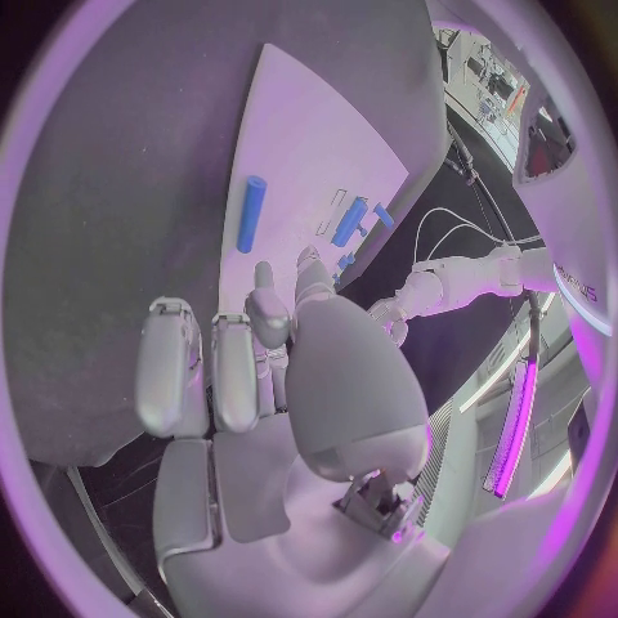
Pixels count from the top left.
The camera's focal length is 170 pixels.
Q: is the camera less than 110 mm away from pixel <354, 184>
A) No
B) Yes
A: A
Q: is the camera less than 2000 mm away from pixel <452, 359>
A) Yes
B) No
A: A
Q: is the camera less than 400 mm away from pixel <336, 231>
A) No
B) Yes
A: B
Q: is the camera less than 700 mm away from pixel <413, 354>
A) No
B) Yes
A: A
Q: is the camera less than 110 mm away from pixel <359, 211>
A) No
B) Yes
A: A
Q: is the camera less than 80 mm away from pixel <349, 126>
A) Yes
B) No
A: B
